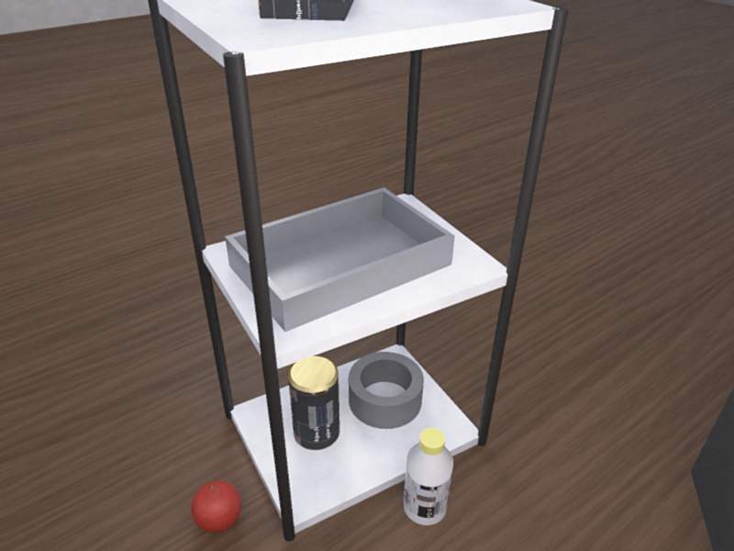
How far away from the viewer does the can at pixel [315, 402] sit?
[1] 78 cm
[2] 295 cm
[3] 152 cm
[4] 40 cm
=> [1]
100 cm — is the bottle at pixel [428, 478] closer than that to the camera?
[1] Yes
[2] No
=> [1]
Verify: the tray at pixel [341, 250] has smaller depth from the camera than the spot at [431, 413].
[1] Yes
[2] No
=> [1]
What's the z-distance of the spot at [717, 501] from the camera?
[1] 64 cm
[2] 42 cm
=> [1]
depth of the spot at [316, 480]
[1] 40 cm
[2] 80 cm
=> [2]
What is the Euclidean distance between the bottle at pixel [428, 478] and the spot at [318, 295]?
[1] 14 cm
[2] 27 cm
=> [2]
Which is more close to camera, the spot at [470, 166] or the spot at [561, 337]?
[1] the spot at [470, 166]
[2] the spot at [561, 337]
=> [2]
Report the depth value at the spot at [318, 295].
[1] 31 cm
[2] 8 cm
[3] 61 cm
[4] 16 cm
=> [3]
